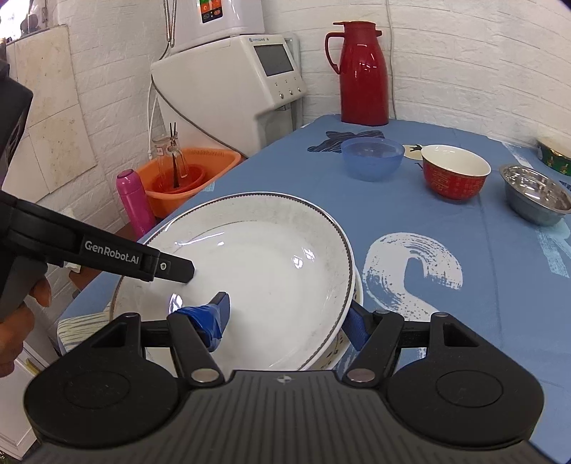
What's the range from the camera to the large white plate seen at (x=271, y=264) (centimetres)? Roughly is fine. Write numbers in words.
seventeen centimetres

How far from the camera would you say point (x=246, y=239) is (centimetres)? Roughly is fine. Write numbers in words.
eighteen centimetres

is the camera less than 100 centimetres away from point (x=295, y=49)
yes

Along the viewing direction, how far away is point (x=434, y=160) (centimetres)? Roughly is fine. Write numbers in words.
thirty-five centimetres

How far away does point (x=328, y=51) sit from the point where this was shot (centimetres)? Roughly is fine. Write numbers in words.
fifty-eight centimetres

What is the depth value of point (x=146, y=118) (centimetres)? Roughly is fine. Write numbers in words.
eighty-four centimetres

